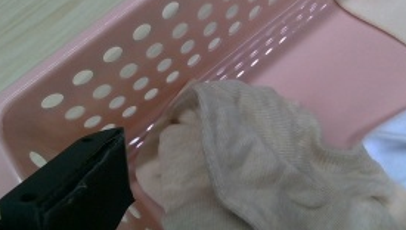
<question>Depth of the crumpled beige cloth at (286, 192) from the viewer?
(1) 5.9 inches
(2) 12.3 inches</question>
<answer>1</answer>
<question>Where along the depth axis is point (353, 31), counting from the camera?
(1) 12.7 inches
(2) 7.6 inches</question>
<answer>2</answer>
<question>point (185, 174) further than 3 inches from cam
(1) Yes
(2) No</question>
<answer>1</answer>
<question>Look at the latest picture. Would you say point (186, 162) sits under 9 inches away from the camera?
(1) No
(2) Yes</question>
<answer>2</answer>
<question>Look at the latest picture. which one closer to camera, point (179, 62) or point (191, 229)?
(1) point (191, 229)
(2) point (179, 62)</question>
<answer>1</answer>
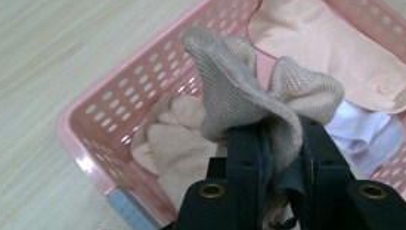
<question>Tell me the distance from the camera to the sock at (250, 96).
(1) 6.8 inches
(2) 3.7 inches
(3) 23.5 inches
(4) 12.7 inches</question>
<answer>2</answer>
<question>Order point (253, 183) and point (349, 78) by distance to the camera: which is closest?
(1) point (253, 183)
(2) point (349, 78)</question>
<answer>1</answer>
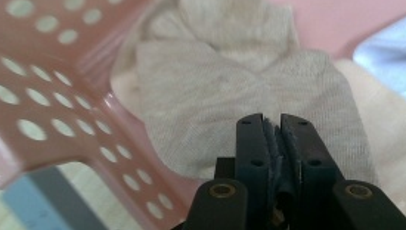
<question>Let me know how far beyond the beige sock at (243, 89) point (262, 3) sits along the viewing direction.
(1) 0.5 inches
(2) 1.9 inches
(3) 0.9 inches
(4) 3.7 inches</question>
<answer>3</answer>
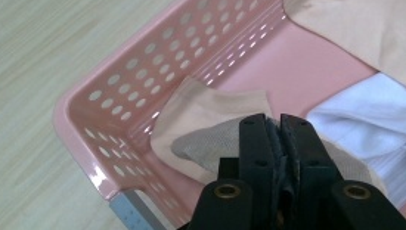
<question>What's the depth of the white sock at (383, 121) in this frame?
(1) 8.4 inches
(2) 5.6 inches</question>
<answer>1</answer>
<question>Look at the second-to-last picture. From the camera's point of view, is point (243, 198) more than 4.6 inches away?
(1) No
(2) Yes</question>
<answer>1</answer>
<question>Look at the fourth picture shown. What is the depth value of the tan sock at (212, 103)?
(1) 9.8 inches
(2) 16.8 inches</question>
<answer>1</answer>
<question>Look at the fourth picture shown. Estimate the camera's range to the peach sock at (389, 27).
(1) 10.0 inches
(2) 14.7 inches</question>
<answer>1</answer>
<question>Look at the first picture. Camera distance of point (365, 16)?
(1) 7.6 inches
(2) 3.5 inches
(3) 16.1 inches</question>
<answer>1</answer>
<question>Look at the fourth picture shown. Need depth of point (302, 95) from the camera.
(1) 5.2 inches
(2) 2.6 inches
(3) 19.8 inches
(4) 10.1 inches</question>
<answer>4</answer>
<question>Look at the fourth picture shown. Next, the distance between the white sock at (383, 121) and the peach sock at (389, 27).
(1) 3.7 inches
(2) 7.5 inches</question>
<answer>1</answer>
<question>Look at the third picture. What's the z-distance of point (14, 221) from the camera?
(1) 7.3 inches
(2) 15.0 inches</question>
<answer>1</answer>
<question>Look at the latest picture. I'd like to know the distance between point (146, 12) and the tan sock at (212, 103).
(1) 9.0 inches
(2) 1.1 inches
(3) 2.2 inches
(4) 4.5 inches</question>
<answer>4</answer>
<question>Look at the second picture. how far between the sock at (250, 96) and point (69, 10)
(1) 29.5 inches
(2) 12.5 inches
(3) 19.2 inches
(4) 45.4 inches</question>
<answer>2</answer>
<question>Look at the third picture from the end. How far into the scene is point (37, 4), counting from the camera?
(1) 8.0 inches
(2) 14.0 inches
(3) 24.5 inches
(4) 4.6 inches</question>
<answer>2</answer>
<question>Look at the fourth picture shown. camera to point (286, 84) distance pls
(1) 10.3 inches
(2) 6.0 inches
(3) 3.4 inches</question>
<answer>1</answer>
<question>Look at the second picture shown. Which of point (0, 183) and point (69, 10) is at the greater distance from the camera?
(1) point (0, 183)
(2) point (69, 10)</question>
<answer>2</answer>
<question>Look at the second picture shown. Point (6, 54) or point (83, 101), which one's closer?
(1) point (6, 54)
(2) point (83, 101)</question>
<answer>2</answer>
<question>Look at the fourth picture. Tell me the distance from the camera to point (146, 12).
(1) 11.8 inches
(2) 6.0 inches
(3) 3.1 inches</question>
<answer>1</answer>
